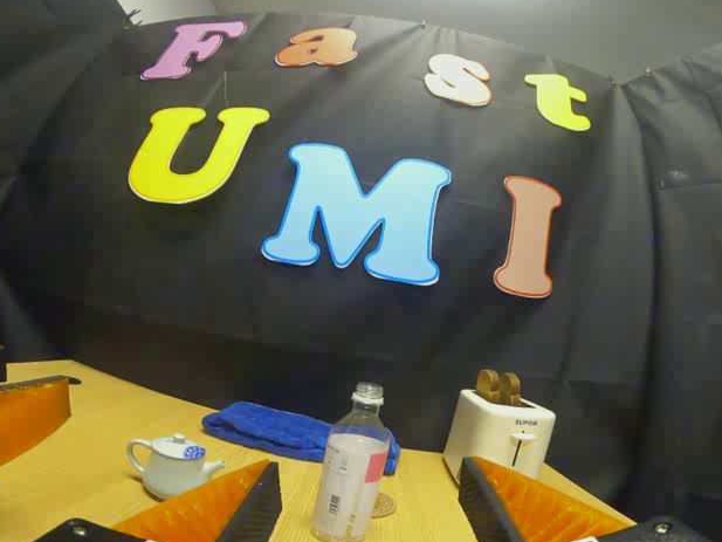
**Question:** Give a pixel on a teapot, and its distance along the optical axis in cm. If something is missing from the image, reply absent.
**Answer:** 174,465, 27.9 cm

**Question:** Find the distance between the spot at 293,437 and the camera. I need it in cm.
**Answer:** 52.4 cm

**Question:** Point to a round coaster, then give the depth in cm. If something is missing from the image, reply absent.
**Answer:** 384,507, 36.2 cm

